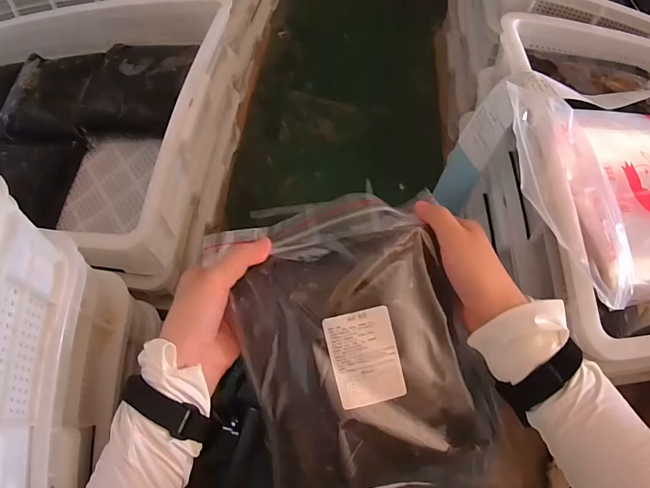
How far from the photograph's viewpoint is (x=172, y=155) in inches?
19.32

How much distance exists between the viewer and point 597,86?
0.444 meters

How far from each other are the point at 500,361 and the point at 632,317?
5.97 inches

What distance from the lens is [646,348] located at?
28.5 centimetres

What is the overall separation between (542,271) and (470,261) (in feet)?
0.441

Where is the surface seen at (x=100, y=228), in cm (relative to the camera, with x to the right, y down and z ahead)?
(-30.1, -2.5, 54.6)

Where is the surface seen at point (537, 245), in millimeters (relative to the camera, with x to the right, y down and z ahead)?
(213, -1, 415)

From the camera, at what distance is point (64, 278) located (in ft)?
0.991

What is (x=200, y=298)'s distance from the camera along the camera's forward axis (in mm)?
308

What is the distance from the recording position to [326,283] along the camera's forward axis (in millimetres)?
325

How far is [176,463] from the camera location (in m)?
0.275

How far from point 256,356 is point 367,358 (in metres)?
0.081

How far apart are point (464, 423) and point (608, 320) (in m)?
0.159

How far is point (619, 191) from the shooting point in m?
0.346

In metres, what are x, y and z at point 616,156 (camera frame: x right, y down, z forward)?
(0.277, -0.092, 0.362)

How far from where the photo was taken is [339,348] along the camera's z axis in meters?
0.315

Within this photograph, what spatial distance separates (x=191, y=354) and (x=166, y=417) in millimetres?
48

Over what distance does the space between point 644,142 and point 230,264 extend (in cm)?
42.0

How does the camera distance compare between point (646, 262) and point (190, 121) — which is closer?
point (646, 262)
